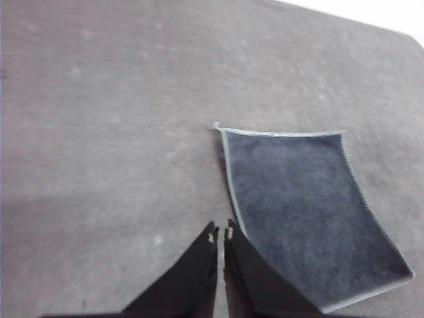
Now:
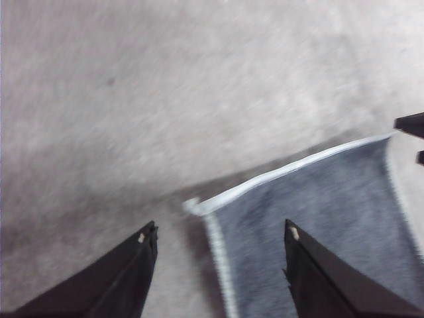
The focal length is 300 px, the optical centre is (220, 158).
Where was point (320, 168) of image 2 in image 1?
[291, 142]
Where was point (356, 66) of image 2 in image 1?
[332, 104]
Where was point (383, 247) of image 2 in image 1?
[333, 191]
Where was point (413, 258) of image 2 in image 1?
[361, 207]
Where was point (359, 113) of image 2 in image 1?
[329, 126]
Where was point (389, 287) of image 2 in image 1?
[334, 210]
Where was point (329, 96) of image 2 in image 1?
[306, 114]
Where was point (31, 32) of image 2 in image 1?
[169, 70]
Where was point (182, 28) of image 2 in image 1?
[224, 75]
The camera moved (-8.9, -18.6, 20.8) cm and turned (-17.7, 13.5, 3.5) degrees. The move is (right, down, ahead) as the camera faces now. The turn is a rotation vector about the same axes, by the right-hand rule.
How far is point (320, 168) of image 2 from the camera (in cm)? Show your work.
Same point in image 1: (291, 142)
Lens distortion: small
Without the rotation = (291, 142) rotated by (17.7, -13.5, -3.5) degrees = (217, 43)
Shift in y = 43 - 168 = -125 px
Pixels from centre = 43 - 158 = -115 px
Depth = (focal length * move down - pixels from centre * move ahead) / shift = (300 * (-18.6) - (-115) * 20.8) / (-125) = (-5580 - (-2392)) / (-125) = -3188 / (-125) = 25.5 cm
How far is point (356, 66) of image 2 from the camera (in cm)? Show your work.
Same point in image 1: (332, 104)
Lens distortion: small
Without the rotation = (332, 104) rotated by (17.7, -13.5, -3.5) degrees = (258, 0)
Shift in x = 258 - 356 = -98 px
Pixels from centre = 258 - 220 = 38 px
Depth = (focal length * move right - pixels from centre * move ahead) / shift = (300 * (-8.9) - 38 * 20.8) / (-98) = (-2670 - 790.4) / (-98) = -3460.4 / (-98) = 35.3 cm
